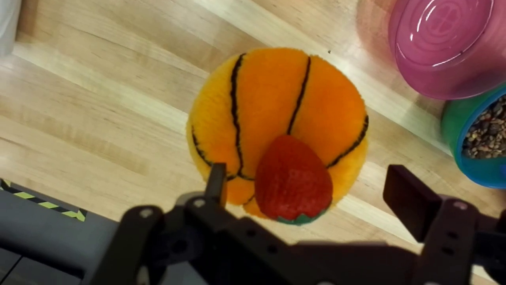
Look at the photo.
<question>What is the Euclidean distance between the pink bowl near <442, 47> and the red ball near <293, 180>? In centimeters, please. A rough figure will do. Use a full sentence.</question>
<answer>Measured point to point, the pink bowl near <442, 47> and the red ball near <293, 180> are 23 centimeters apart.</answer>
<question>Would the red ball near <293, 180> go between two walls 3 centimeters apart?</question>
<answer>no</answer>
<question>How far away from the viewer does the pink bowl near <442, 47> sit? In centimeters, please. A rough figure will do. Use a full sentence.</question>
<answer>The camera sees the pink bowl near <442, 47> at a depth of 27 centimeters.</answer>
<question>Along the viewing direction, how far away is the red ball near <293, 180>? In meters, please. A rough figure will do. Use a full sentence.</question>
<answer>The red ball near <293, 180> appears at a camera distance of 0.15 meters.</answer>
